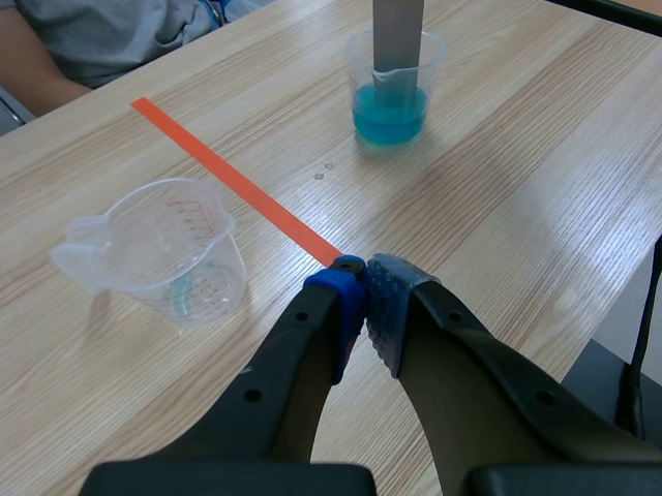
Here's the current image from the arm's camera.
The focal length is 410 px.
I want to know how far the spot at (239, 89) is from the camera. 501 mm
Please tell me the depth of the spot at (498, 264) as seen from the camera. 345 mm
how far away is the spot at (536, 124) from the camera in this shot 440 mm
